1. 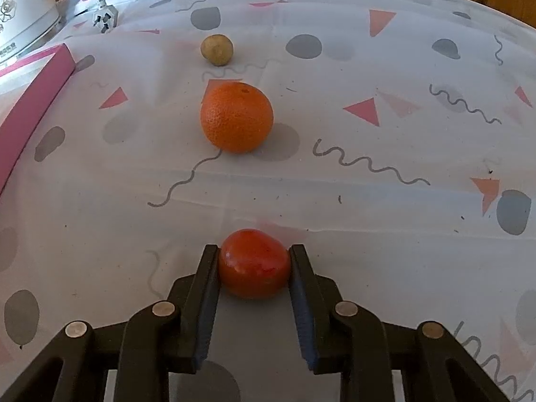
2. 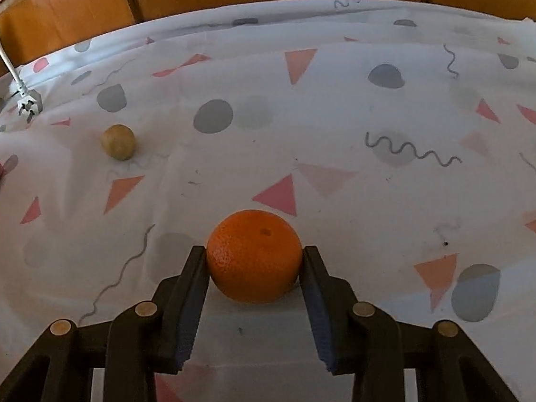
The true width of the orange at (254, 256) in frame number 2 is 4 cm.
